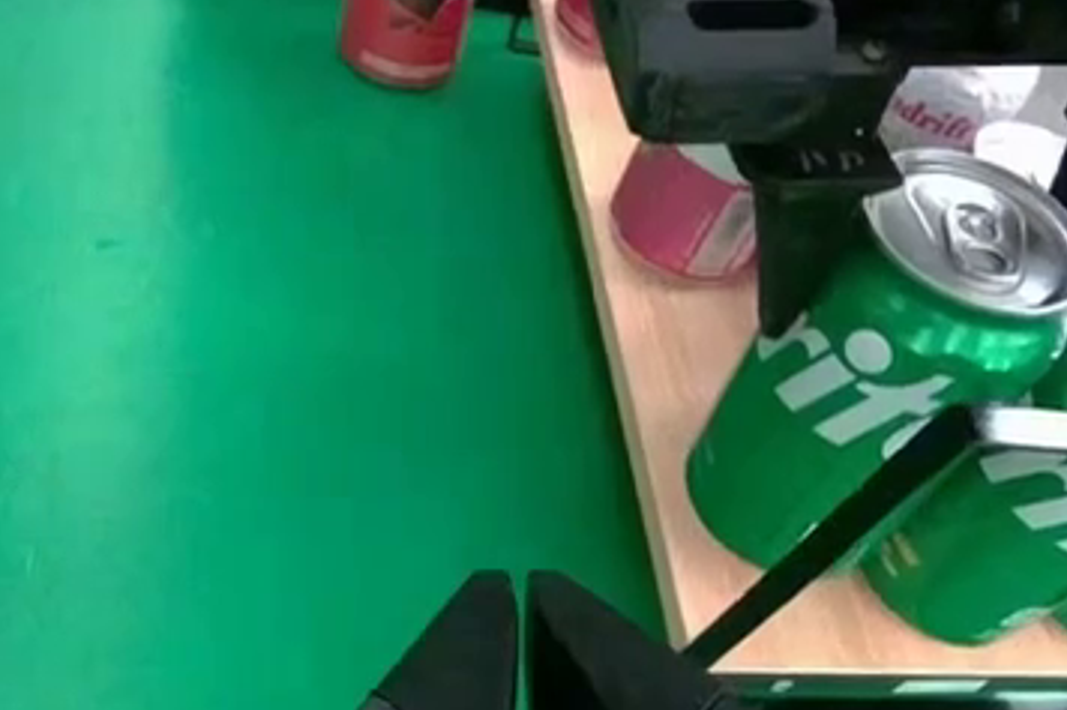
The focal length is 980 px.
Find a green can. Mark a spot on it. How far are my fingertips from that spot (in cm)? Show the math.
Where the fingertips would meet: at (537, 618), depth ≈ 10.9 cm
Green can: at (933, 331), depth ≈ 21.5 cm
Ahead = object depth − fingertip depth = 21.5 − 10.9 = 10.6 cm
Right of the fingertips ≈ 9.9 cm
Down from the fingertips ≈ -4.6 cm
Straight-line distance = √(ahead² + right² + down²) = √(10.6² + 9.9² + (-4.6)²) = 15.2 cm
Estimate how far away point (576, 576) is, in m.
0.37
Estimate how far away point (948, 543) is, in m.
0.30
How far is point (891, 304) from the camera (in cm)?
21.8
